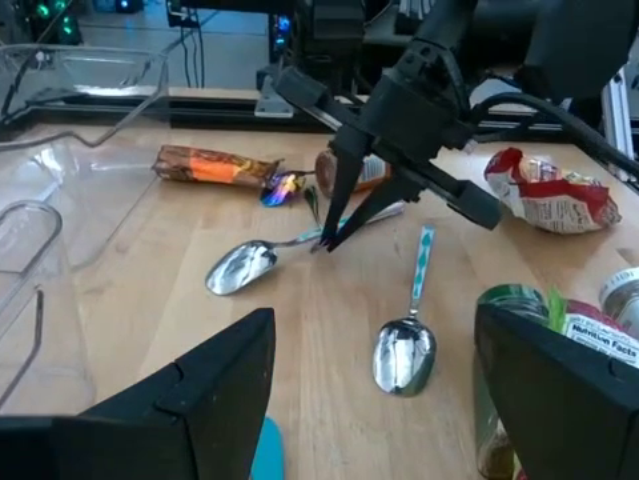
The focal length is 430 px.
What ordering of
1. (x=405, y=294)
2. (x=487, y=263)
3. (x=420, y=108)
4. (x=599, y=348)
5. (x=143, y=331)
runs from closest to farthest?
(x=599, y=348) < (x=420, y=108) < (x=143, y=331) < (x=405, y=294) < (x=487, y=263)

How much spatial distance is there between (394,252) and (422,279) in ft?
0.140

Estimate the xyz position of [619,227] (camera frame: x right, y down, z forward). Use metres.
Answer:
(0.291, -0.012, 0.406)

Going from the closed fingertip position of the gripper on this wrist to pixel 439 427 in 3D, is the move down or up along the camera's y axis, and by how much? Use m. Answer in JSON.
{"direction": "down", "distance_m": 0.081}

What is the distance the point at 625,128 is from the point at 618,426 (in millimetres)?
578

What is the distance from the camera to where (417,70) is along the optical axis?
0.256 meters

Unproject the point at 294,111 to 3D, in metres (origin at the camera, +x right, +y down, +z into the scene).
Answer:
(-0.031, -0.167, 0.562)

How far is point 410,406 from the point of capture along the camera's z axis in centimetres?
23.9

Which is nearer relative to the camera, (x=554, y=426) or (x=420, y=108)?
(x=554, y=426)

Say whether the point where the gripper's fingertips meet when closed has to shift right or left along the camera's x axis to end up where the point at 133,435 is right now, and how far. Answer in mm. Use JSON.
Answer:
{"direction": "left", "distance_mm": 34}

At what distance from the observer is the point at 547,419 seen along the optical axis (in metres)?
0.075

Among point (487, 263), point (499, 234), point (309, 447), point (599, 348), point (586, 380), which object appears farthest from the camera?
point (499, 234)

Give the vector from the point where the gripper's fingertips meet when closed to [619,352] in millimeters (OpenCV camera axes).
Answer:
(120, 30, 76)

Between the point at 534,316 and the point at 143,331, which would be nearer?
the point at 534,316

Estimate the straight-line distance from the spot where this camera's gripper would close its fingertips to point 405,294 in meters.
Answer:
0.214

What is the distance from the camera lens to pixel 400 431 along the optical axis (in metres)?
0.226

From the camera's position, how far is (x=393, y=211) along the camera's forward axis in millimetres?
404

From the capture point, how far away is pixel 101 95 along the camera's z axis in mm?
593

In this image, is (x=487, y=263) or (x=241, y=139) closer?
(x=487, y=263)

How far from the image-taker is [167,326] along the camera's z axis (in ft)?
0.929

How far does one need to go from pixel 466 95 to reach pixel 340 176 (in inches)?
3.74

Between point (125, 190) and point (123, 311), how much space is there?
0.517 ft

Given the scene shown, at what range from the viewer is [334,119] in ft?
0.980

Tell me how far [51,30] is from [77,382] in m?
4.630

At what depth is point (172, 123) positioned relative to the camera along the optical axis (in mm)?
556

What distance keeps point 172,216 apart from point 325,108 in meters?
0.177

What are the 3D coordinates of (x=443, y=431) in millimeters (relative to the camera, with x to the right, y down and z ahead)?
(67, 102, 226)
